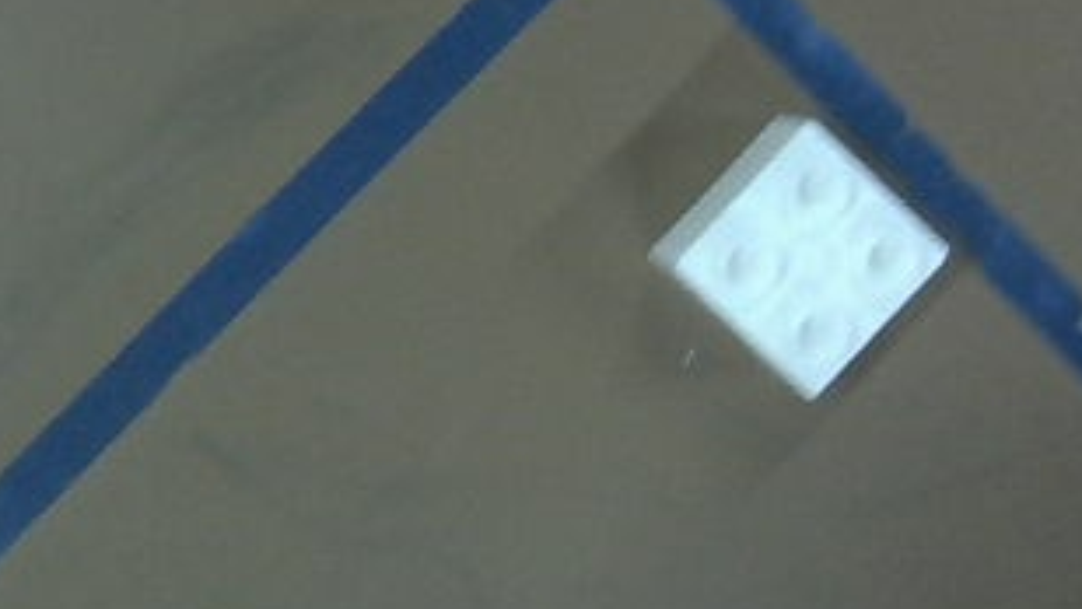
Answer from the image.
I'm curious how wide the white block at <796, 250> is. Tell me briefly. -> A gripper closing on the white block at <796, 250> needs an opening of about 1.4 inches.
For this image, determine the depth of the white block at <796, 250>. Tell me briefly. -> From the lens, the white block at <796, 250> is about 10.3 inches away.
